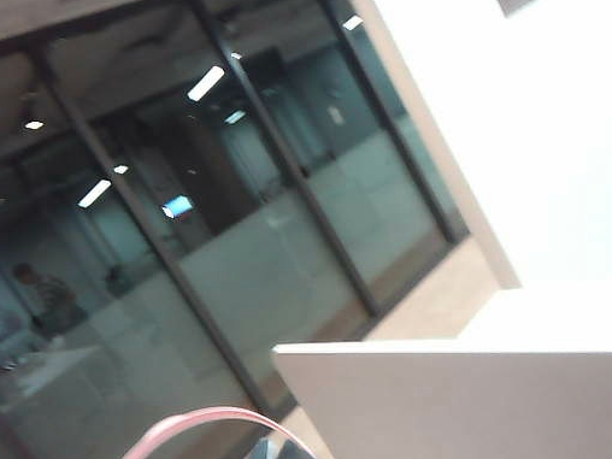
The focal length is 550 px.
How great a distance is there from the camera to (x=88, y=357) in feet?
9.669

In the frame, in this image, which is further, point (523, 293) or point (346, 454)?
point (523, 293)

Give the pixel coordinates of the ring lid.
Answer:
(152, 436)

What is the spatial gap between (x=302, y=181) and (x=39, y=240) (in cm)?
169.3

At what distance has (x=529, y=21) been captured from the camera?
5.991 feet

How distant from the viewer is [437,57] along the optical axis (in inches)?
75.25

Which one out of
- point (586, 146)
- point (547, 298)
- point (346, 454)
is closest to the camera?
point (346, 454)

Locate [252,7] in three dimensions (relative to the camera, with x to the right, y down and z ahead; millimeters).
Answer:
(-386, -1602, 4026)

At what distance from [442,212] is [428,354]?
4021 millimetres

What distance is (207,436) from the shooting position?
10.415 feet

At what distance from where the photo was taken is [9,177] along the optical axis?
121.39 inches

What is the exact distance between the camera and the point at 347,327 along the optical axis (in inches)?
151.67

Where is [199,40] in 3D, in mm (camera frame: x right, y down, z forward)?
(-719, -1279, 3774)

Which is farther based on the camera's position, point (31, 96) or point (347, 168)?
point (347, 168)

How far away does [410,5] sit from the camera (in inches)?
74.55

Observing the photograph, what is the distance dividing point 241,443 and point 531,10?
270.3 cm

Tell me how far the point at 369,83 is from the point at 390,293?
1.709m

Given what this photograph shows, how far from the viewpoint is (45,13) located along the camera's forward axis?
2.902 meters
